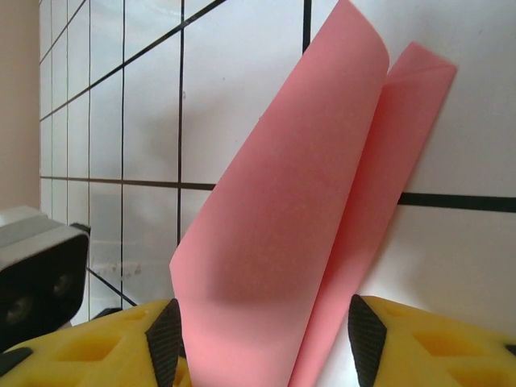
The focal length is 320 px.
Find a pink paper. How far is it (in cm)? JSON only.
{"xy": [420, 78], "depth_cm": 9.5}
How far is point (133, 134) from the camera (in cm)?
25.7
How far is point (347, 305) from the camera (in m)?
0.11
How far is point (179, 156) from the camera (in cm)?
20.3
